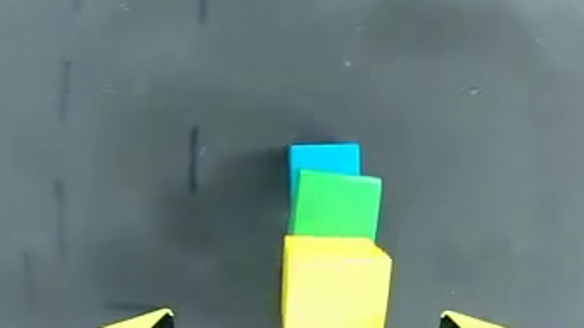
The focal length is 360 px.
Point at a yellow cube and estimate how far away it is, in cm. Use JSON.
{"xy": [336, 278], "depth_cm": 10.2}
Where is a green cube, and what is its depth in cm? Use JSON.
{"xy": [336, 202], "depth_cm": 13.1}
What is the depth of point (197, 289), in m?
0.189
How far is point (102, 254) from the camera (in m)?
0.182
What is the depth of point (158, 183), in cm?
18.3
